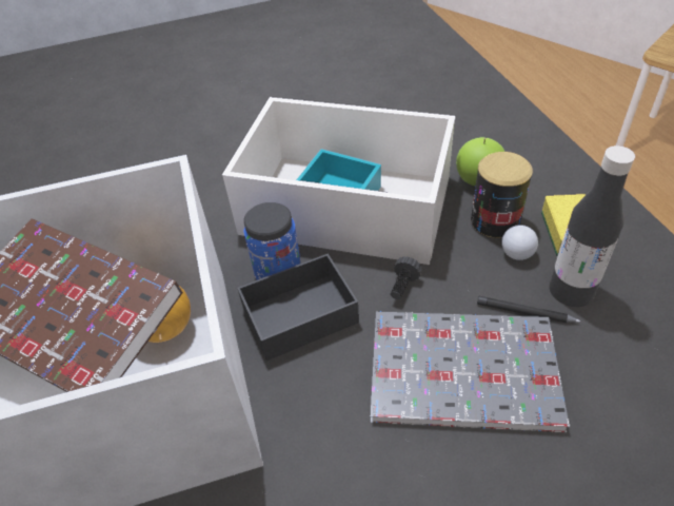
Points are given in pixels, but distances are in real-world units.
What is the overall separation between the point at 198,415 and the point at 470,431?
1.028 ft

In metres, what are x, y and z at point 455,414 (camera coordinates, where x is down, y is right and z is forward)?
(0.186, 0.136, 0.683)

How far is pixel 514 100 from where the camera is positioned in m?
1.13

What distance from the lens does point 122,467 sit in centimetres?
58.8

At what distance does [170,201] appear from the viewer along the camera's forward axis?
2.435 ft

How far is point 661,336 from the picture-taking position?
0.76 metres

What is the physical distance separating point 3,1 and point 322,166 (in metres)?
0.87

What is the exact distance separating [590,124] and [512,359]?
220.3cm

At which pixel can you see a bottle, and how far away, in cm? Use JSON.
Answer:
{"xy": [592, 233], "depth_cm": 69.8}

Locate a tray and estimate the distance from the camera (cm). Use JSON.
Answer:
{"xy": [297, 305], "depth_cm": 82.2}

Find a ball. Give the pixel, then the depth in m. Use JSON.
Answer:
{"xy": [519, 242], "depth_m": 0.824}

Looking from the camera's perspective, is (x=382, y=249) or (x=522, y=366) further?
(x=382, y=249)

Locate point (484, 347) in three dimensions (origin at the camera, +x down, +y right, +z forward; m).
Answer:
(0.118, 0.185, 0.743)

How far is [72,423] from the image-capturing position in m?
0.51

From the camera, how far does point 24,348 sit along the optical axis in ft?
1.90

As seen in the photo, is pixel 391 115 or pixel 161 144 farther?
pixel 161 144

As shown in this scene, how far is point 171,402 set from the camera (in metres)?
0.53

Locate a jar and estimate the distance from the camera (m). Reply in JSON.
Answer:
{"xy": [271, 238], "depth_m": 0.775}

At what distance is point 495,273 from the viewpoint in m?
0.84

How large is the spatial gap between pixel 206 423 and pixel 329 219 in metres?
0.36
